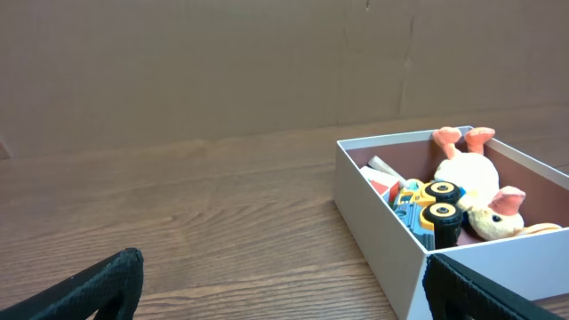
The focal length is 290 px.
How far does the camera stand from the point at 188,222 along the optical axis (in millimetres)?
375

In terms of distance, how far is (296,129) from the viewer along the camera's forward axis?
2.063 ft

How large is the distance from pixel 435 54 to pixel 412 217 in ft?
1.506

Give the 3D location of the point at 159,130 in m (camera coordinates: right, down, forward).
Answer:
(-0.252, -0.062, 0.578)

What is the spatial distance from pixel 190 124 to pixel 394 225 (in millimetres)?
463

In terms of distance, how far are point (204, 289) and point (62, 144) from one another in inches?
18.65

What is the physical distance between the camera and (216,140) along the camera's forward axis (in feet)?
1.941

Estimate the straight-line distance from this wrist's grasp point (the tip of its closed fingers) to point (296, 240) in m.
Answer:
0.254

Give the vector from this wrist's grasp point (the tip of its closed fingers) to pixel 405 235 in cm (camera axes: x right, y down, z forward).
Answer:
(9.4, 2.4, 12.7)

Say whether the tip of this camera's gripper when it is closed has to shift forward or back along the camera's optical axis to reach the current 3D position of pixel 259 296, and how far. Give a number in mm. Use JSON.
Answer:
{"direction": "forward", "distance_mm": 183}

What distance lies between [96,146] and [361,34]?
1.862 feet

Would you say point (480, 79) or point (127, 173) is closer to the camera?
point (127, 173)

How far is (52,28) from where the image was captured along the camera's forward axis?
46.7 cm

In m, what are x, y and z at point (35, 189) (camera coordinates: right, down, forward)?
(-0.396, 0.046, 0.453)

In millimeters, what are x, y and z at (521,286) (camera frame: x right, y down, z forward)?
(199, 106, 241)

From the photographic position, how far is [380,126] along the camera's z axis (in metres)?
0.628

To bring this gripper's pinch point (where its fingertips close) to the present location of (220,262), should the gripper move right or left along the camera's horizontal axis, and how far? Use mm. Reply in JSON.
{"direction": "left", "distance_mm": 70}

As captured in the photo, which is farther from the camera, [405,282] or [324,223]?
[324,223]

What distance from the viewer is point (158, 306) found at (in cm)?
27.1

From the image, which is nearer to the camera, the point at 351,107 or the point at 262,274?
the point at 262,274

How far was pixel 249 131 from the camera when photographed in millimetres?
614

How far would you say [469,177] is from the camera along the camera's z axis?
13.23 inches

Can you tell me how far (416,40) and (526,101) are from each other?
14.26 inches

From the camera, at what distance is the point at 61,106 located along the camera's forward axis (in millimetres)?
525

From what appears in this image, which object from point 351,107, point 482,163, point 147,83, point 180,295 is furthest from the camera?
point 351,107

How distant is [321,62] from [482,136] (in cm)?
32.3

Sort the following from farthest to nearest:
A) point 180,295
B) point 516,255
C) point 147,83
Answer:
point 147,83 → point 180,295 → point 516,255
